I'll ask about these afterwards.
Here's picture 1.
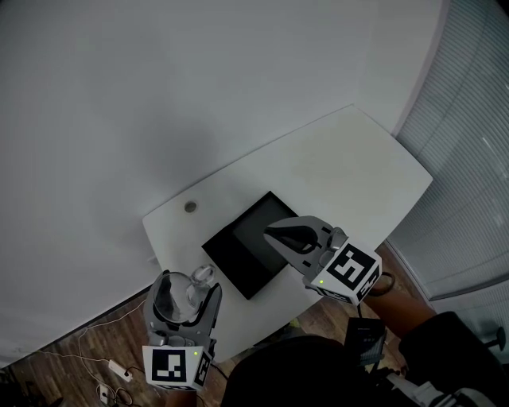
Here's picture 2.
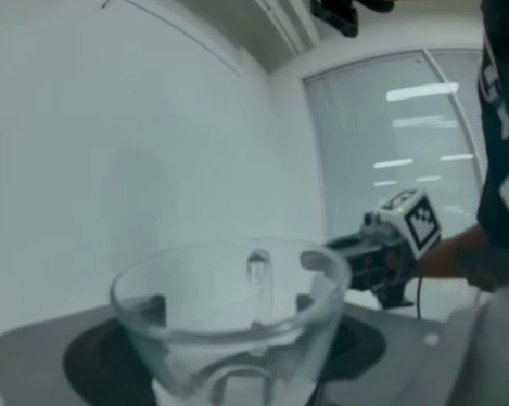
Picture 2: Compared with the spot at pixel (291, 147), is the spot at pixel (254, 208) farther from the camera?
no

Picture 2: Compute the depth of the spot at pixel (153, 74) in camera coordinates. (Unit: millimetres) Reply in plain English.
It's roughly 447mm from the lens.

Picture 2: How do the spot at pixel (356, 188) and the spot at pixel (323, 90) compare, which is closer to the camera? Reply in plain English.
Going with the spot at pixel (356, 188).

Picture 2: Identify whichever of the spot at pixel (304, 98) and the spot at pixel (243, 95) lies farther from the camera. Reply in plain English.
The spot at pixel (304, 98) is the farther one.

